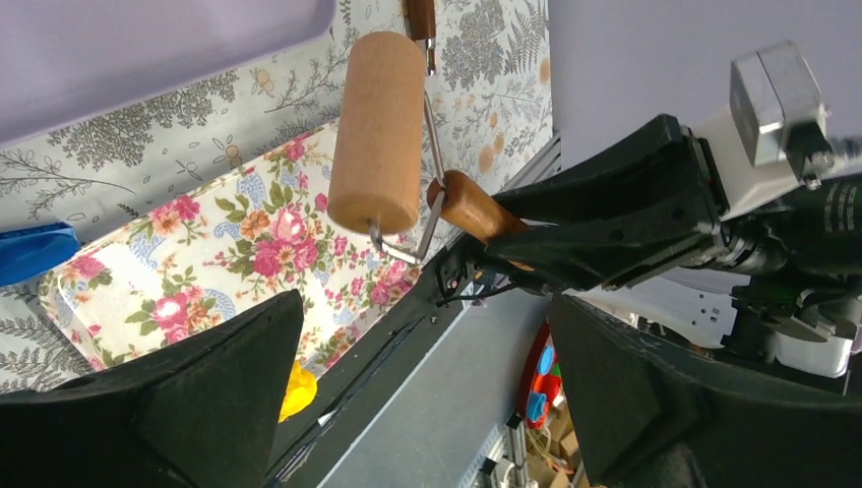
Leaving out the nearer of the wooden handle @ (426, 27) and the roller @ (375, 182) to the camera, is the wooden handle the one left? Yes.
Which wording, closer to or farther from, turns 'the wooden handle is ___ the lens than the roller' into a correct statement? Farther from.
